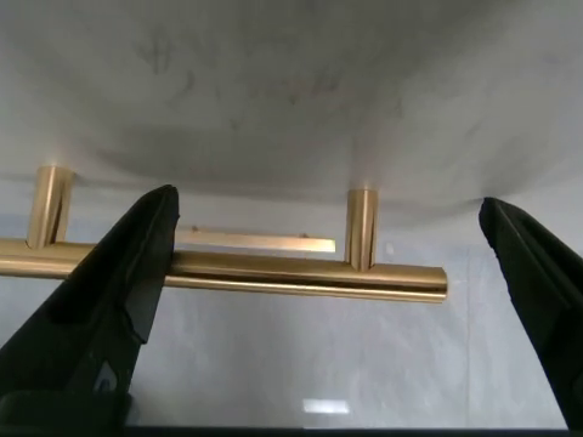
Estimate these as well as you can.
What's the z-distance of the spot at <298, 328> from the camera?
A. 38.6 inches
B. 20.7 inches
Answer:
B
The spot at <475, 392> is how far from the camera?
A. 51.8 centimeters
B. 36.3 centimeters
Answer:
A
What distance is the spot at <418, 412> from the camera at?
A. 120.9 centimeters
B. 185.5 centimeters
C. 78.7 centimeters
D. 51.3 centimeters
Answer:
D
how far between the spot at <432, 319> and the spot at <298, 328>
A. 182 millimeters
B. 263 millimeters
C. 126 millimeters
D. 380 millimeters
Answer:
A
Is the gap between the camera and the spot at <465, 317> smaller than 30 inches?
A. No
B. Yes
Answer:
B
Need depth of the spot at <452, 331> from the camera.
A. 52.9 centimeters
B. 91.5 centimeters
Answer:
A
